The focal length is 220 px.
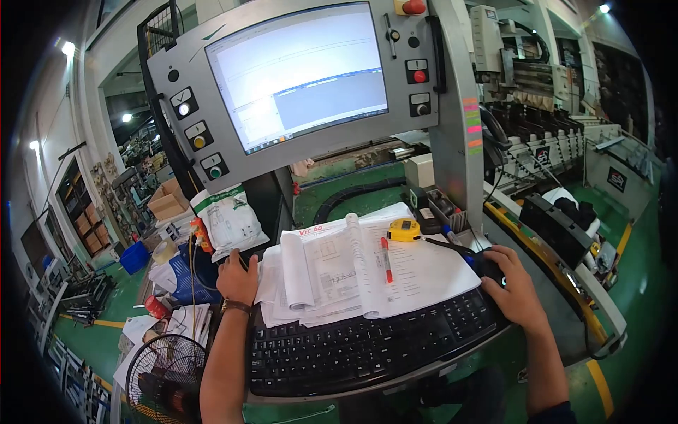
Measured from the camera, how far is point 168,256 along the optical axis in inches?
27.35

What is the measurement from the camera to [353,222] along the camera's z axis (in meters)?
0.526

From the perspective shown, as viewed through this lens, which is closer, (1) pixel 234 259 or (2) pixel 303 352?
(2) pixel 303 352

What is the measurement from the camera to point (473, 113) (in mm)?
391

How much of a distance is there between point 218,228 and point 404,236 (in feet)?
1.947

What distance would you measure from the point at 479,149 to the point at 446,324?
40.0 centimetres

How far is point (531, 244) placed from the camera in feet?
2.798

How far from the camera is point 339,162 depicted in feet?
12.472

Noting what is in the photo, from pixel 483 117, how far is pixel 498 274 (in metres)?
0.414

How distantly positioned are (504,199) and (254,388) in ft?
4.344

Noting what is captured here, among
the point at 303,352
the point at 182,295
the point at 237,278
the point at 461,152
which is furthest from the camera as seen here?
the point at 182,295

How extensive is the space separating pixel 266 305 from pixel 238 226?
386mm

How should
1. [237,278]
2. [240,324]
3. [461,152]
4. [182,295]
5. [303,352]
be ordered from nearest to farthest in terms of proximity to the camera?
[303,352], [240,324], [237,278], [461,152], [182,295]

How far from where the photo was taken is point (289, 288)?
1.306ft

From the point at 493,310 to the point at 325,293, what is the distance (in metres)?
0.316

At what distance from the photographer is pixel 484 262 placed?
350mm

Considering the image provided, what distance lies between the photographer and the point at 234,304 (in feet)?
1.297

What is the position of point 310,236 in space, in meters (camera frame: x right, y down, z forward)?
(-0.091, 0.060, 0.575)

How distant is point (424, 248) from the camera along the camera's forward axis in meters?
0.447

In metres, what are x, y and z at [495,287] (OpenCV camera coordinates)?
(0.260, 0.127, 0.294)

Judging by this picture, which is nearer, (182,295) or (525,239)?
(182,295)

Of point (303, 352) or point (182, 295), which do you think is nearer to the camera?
point (303, 352)

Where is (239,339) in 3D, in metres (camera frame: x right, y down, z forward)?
(-0.197, 0.236, 0.323)
